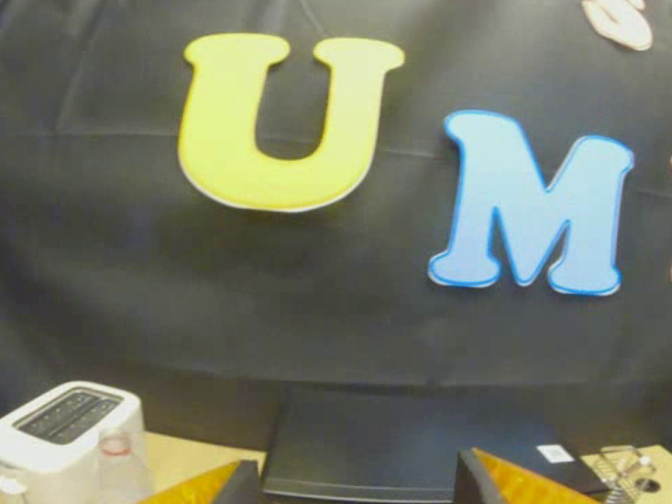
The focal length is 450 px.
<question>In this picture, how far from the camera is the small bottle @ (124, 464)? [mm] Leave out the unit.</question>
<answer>345</answer>
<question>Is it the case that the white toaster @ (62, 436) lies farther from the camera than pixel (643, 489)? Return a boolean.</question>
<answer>False</answer>
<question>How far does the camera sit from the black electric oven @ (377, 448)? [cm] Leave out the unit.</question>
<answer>43</answer>
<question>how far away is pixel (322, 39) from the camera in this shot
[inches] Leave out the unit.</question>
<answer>27</answer>
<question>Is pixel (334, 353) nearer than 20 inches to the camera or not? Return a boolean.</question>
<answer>False</answer>
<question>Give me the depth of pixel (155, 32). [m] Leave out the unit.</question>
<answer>0.67</answer>
